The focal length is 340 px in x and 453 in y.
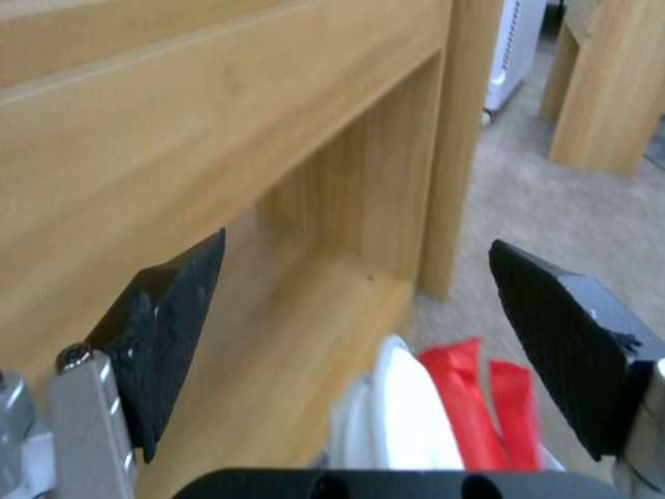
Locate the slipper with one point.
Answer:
(409,416)

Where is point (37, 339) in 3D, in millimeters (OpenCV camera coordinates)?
(-114, 26, 130)

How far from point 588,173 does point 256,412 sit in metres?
1.184

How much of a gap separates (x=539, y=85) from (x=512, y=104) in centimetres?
27.4

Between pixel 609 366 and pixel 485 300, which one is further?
pixel 485 300

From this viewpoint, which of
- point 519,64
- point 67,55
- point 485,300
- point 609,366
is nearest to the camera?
point 609,366

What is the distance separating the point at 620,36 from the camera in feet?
2.882

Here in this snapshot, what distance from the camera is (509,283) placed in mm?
113

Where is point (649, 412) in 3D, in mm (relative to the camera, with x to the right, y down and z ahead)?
(70, 26, 73)

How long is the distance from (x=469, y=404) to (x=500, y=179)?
1.067m

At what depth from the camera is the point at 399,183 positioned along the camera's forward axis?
553mm

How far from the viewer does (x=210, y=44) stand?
0.167m

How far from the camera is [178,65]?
6.15 inches

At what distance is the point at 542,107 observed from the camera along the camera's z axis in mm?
1422

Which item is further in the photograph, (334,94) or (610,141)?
(610,141)

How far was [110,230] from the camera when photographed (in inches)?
5.70

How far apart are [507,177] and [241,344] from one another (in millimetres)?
1018

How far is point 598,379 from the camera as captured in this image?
8.2 centimetres
